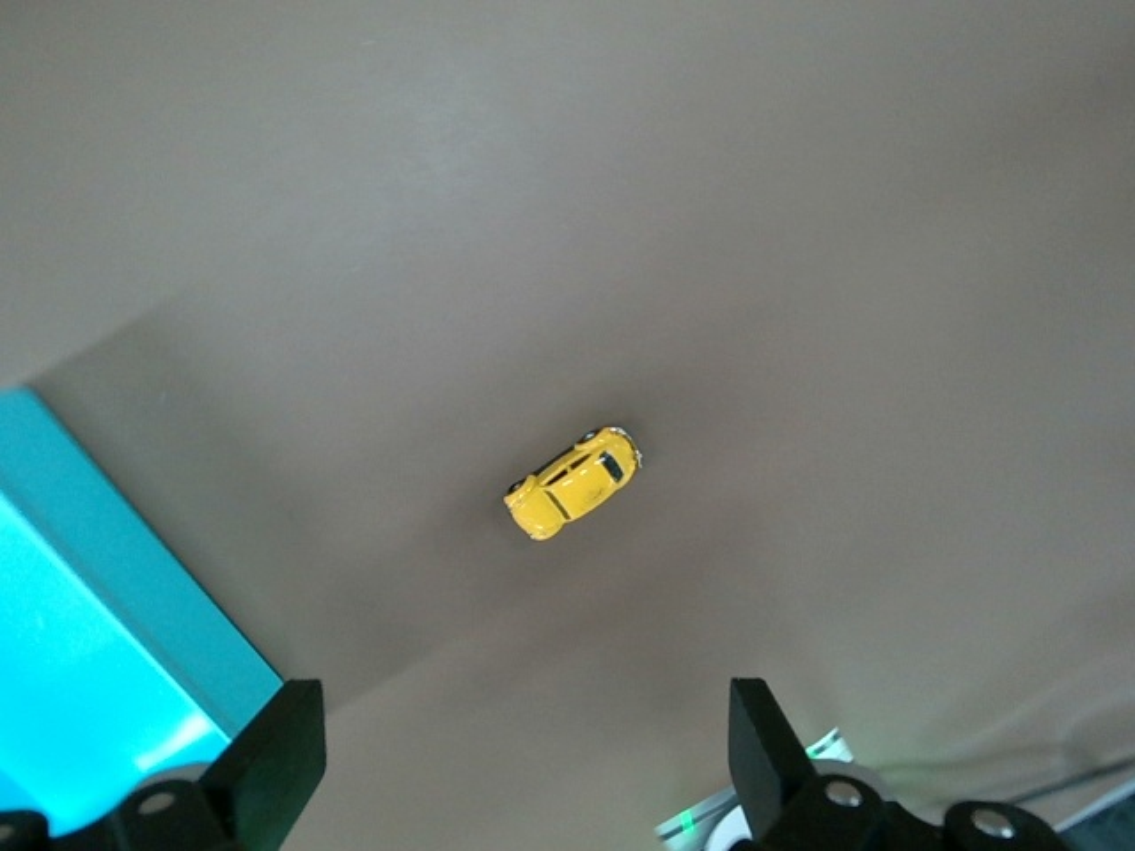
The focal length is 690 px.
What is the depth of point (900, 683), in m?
0.64
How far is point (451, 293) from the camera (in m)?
0.49
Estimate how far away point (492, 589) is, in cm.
56.2
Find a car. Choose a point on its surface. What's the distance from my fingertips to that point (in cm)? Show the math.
Where the fingertips would meet: at (529, 692), depth ≈ 16.4 cm
Car: at (571, 483), depth ≈ 50.1 cm
Forward = object depth - fingertip depth = 50.1 - 16.4 = 33.7 cm
Right of the fingertips ≈ 1.0 cm
Down from the fingertips ≈ -2.6 cm
Total distance = √(forward² + right² + down²) = √(33.7² + 1.0² + (-2.6)²) = 33.8 cm
